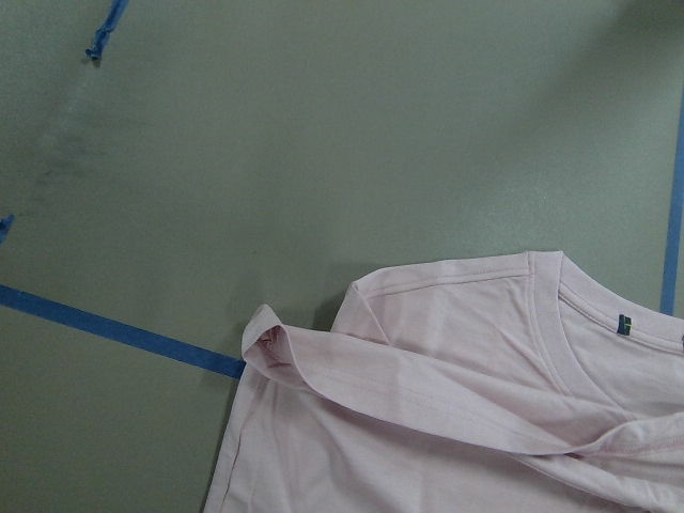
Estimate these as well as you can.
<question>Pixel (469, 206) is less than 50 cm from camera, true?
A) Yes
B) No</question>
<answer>A</answer>
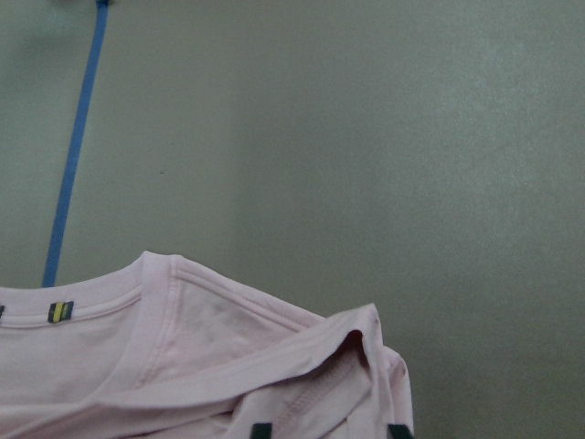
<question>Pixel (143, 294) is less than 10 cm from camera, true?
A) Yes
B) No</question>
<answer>B</answer>
